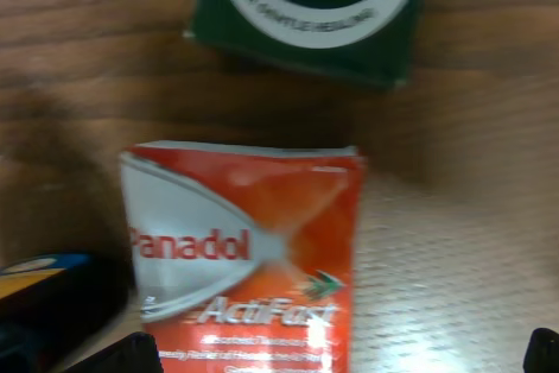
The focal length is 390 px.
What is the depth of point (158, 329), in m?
0.11
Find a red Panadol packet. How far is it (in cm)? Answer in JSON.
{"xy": [241, 212], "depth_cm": 10.7}
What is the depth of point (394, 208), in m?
0.14
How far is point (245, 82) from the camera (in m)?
0.14
